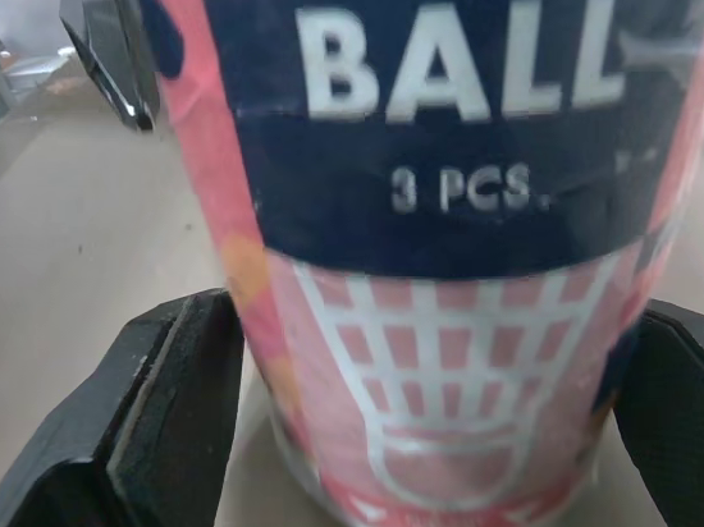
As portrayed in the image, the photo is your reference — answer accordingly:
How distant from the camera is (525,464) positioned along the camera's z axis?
6.9cm

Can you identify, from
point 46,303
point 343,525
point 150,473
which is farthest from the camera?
point 46,303

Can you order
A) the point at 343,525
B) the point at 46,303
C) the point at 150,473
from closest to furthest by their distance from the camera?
the point at 150,473, the point at 343,525, the point at 46,303

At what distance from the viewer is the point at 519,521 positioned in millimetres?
76

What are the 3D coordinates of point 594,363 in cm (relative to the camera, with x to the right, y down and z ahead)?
(3.1, 1.3, 6.3)

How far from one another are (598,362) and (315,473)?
0.044 m

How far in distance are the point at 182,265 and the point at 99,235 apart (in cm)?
3.1

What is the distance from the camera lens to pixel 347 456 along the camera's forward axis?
7.0cm

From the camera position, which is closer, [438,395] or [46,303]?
[438,395]

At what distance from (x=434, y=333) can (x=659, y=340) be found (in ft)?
0.129

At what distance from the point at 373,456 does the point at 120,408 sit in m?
0.033

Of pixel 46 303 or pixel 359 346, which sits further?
pixel 46 303

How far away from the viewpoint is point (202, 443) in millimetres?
70

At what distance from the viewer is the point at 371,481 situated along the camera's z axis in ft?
0.235

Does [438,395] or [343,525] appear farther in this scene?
[343,525]

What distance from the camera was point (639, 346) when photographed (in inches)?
2.99

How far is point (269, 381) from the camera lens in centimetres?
7.0

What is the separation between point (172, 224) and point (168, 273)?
2.1 cm

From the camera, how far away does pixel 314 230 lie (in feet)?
0.173

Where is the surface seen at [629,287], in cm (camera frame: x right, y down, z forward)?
(3.3, 0.3, 5.8)

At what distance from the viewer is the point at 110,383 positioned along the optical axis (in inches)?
2.46

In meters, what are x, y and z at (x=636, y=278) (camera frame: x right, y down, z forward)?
(0.034, 0.002, 0.058)

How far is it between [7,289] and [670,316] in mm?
147
